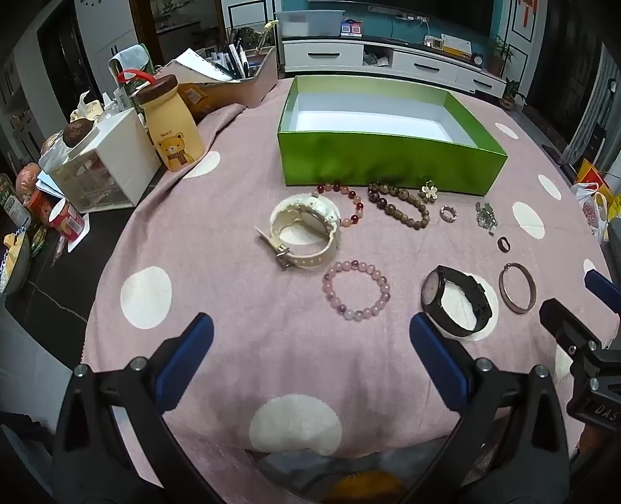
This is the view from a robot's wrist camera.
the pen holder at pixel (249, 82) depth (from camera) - 37 centimeters
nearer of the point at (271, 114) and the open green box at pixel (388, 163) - The open green box at pixel (388, 163)
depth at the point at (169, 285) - 21 centimeters
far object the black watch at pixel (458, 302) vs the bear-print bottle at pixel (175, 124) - The bear-print bottle
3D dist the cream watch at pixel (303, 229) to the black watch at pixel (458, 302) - 17 centimeters
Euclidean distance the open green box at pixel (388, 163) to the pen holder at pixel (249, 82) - 32 centimeters
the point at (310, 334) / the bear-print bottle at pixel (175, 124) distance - 31 centimeters
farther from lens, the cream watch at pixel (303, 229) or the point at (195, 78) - The point at (195, 78)
